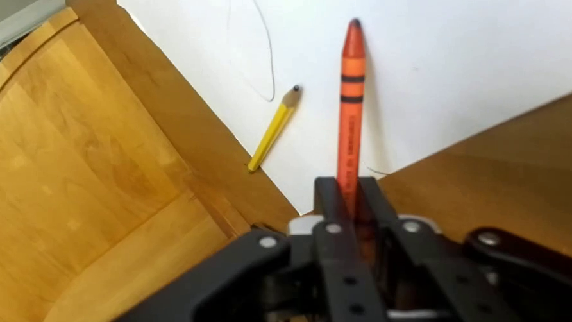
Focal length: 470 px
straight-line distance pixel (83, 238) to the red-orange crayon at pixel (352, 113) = 57 cm
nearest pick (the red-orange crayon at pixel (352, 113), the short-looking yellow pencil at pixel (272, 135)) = the red-orange crayon
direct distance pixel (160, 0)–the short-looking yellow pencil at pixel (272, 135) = 11 cm
